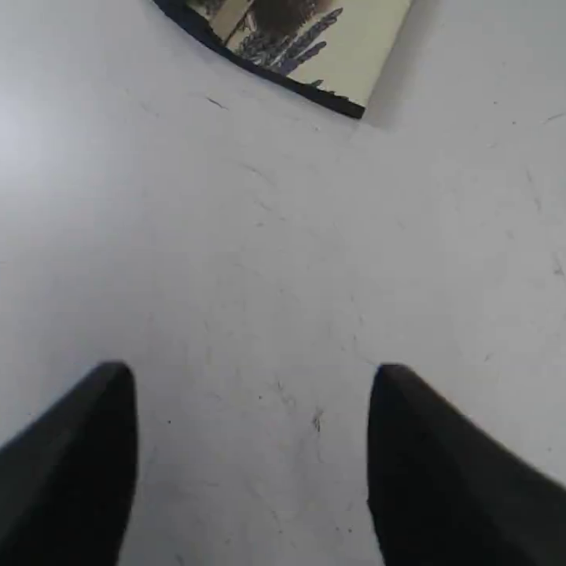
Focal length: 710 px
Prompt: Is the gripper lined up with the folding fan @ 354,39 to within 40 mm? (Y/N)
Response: N.

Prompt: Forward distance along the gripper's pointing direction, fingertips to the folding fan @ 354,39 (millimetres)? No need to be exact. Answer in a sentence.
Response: Looking down the gripper's axis, the fingertips are behind the folding fan @ 354,39 by 174 mm.

